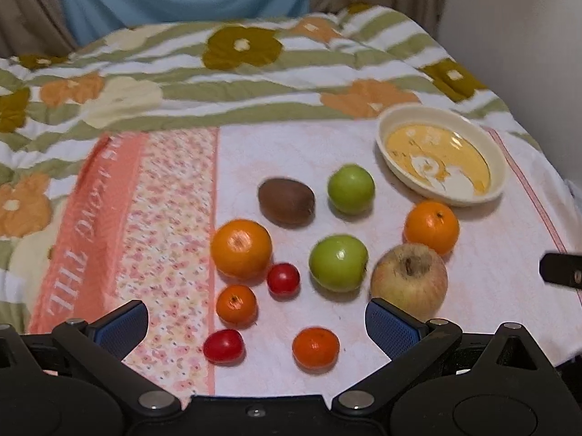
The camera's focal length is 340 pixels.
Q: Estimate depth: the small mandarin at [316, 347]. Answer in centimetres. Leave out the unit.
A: 25.5
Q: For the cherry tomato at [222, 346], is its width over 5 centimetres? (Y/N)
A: N
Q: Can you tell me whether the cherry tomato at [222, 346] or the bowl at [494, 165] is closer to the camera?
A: cherry tomato
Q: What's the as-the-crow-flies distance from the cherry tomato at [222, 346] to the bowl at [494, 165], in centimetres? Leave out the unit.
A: 42.5
